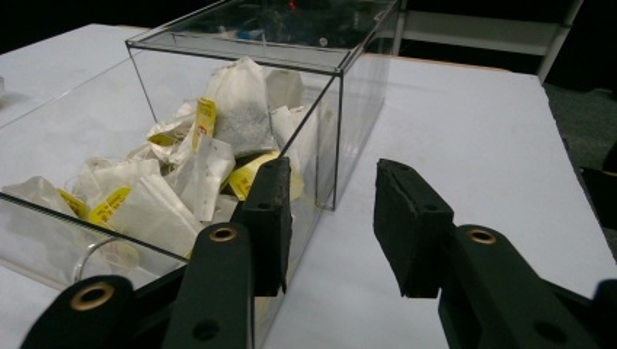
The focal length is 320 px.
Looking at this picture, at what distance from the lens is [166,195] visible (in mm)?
146

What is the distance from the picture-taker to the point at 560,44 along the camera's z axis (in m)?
1.42

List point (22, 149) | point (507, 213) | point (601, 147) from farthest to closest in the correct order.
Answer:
point (601, 147) → point (507, 213) → point (22, 149)

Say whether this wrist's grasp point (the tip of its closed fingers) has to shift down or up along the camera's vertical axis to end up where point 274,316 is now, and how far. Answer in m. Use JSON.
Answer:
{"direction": "down", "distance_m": 0.073}

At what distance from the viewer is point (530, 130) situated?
1.043 ft

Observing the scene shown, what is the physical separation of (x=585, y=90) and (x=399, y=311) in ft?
6.94

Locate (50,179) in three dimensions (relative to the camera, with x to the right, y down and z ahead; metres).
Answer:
(-0.150, 0.002, 0.183)

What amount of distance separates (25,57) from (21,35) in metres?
0.58

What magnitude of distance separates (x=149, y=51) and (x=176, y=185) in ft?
0.33

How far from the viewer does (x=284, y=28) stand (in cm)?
34.1

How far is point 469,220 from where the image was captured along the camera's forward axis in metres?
0.23

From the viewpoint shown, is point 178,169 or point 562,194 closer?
point 178,169

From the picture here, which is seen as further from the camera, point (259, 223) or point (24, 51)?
point (24, 51)

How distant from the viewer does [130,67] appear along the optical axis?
21.6 centimetres

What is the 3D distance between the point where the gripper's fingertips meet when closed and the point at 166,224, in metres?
0.08

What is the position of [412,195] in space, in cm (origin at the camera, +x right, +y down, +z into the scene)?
(2.7, 0.5, 8.0)

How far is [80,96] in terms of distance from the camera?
0.19 meters

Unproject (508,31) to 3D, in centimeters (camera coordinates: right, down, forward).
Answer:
(97.5, -69.9, 151.6)

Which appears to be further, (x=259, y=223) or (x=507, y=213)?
(x=507, y=213)

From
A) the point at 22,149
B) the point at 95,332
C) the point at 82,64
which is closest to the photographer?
the point at 95,332

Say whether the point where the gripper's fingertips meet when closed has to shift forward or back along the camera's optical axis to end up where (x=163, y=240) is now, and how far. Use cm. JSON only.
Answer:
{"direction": "forward", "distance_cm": 3.5}

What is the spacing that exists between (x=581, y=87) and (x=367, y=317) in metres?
2.11

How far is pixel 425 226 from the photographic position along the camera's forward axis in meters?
0.07

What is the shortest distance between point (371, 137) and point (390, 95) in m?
0.09

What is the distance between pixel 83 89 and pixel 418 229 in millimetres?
207

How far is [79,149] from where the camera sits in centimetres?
19.6

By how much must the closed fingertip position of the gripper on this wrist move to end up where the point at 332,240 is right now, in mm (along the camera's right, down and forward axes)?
(9, 38, 109)
